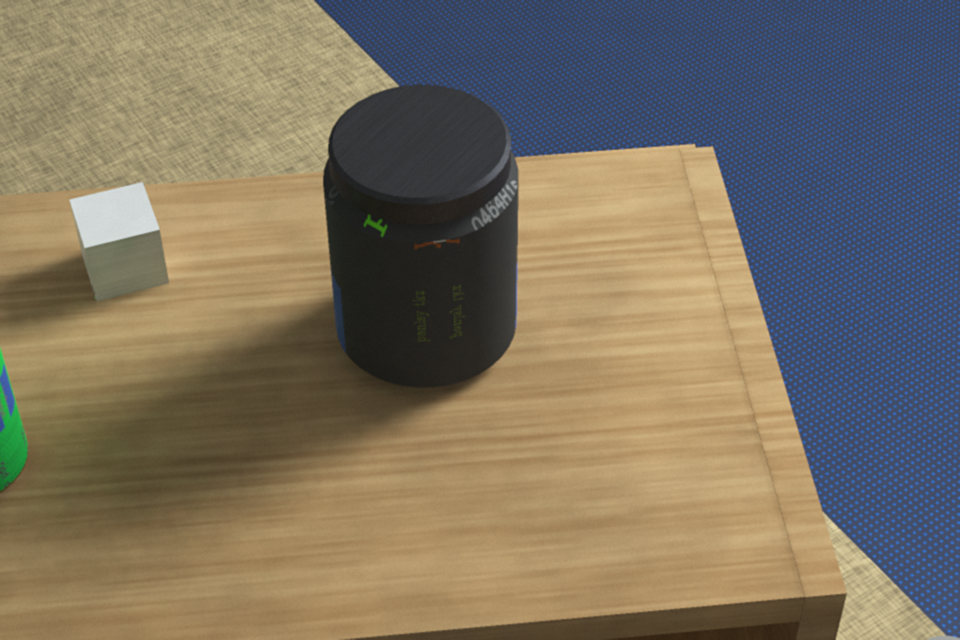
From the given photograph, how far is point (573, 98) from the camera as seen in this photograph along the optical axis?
8.975ft

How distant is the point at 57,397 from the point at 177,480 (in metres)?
0.076

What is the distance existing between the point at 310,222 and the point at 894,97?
199.5 cm

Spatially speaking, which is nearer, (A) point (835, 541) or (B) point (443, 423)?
(B) point (443, 423)

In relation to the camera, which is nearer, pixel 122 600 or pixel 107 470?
pixel 122 600

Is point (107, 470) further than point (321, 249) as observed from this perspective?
No

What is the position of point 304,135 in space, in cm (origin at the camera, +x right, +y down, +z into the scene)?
(-13.7, -14.4, 140.9)

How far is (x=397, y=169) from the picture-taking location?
0.745 m

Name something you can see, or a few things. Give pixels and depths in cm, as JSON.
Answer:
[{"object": "cube", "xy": [120, 241], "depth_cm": 83.4}]

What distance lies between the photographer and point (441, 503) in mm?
770

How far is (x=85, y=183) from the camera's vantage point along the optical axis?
4.500 ft

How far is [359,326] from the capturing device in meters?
0.795

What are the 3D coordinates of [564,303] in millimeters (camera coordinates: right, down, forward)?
(40, -8, 852)

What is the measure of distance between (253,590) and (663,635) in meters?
0.391

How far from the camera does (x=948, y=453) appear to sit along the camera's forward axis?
225.0cm

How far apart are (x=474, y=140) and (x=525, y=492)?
0.496 feet

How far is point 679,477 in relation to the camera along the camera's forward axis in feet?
2.556

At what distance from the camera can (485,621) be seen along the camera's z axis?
72.8 centimetres
